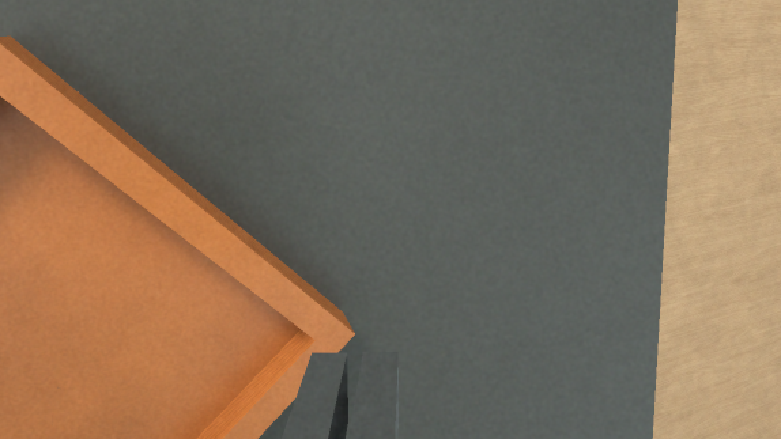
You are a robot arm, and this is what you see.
Specify the displacement of the fingertips to the spot at pixel (404, 265), resolved along the gripper's left-right, up-down and forward-back axes. Roughly is fine.
1 cm to the right; 0 cm up; 7 cm forward
Are the gripper fingertips closer than 3 cm to the tray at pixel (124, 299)? Write 1 for yes and 0 for no.
0
The spot at pixel (436, 159) right of the gripper? Write 1 for yes and 0 for no.
1
How far is the spot at pixel (436, 159) beyond where the jaws currently end, along the gripper axis? Roughly is fine.
7 cm
How much should the hand move in the plane normal to the approach direction to point right at the spot at pixel (180, 276)? Roughly is fine.
5 cm to the left; 1 cm up
What distance separates the spot at pixel (180, 276) from the camera? Roughly is fine.
14 cm
